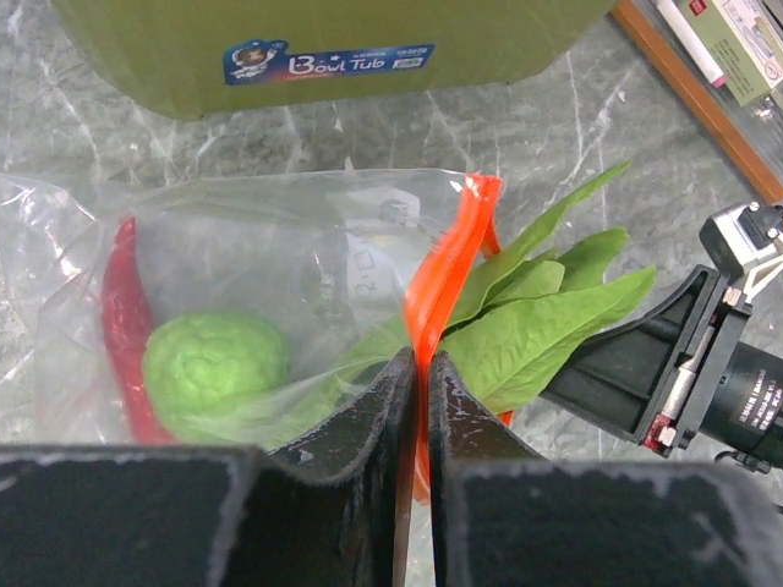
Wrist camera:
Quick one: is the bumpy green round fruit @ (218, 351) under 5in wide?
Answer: Yes.
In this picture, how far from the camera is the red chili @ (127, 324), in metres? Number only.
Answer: 0.310
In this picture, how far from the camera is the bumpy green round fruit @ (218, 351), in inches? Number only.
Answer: 10.7
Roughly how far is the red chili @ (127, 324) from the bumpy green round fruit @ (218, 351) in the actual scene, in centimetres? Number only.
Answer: 8.1
